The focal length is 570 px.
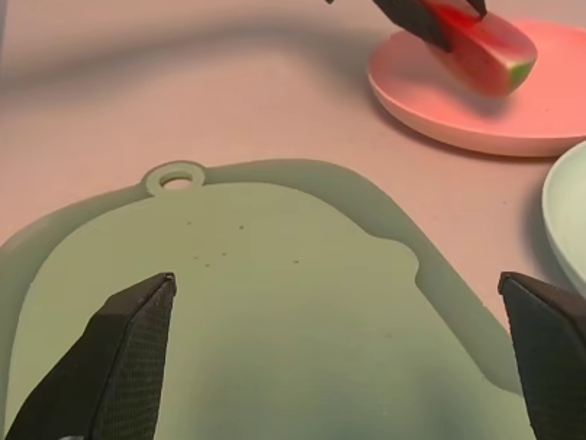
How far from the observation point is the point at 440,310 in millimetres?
234

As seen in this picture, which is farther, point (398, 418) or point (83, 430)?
point (398, 418)

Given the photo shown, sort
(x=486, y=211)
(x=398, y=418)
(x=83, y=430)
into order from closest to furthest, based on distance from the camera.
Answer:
(x=83, y=430), (x=398, y=418), (x=486, y=211)

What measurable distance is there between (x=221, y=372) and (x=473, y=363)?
0.095 meters

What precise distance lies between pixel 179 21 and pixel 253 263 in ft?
1.213

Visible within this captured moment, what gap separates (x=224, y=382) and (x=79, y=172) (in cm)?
19.9

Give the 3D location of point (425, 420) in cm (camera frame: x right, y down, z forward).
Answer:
(4.6, 7.0, 19.5)

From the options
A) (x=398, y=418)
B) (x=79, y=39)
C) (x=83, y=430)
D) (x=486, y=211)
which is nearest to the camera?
(x=83, y=430)

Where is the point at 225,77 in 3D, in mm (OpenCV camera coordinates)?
(-52, -110, 452)

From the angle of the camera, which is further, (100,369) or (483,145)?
(483,145)

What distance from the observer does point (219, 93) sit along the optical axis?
429 millimetres

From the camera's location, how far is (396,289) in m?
0.246

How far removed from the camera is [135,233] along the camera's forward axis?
290mm

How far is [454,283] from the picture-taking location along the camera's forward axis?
24.7cm

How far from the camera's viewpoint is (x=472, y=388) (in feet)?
0.666

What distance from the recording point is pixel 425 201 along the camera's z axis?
308mm

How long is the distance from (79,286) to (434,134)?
0.216 metres

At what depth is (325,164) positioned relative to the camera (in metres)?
0.344

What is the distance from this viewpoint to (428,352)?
0.714 ft

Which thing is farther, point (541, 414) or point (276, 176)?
point (276, 176)

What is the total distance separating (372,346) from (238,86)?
0.896ft

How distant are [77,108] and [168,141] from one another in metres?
0.093

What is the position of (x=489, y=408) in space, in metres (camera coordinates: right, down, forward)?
(0.069, 0.066, 0.196)
